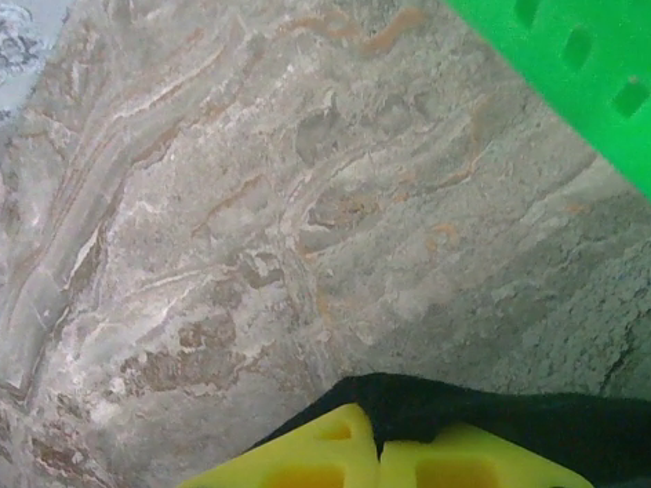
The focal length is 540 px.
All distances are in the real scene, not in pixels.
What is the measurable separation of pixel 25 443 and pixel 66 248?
0.196m

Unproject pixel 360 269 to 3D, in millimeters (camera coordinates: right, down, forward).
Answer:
(17, 12, 258)

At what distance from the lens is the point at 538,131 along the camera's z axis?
201 millimetres

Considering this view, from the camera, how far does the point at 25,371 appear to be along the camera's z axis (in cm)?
45.7

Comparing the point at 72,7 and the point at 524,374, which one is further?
the point at 72,7

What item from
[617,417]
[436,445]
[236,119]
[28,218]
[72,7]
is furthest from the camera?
[28,218]

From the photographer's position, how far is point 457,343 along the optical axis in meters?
0.236

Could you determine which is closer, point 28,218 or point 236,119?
point 236,119

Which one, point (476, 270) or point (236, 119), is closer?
point (476, 270)

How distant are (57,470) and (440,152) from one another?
1.355 ft

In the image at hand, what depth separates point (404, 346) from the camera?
252 mm

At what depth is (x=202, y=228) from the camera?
31.5 centimetres

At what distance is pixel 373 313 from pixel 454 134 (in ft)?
0.305

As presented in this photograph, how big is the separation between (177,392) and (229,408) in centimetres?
4.5

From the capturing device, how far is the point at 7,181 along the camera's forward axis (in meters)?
0.424

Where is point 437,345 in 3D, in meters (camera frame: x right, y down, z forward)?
(0.051, 0.046, 0.242)

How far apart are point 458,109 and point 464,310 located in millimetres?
86

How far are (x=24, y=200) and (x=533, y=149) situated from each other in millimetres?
371

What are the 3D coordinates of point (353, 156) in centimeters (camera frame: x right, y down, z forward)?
(1.3, -4.1, 25.0)

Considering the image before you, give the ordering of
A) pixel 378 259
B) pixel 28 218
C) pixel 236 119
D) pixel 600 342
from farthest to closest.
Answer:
pixel 28 218
pixel 236 119
pixel 378 259
pixel 600 342

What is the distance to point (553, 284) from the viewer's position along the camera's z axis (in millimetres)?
207

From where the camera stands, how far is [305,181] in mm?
268

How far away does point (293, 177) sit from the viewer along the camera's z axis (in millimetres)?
272
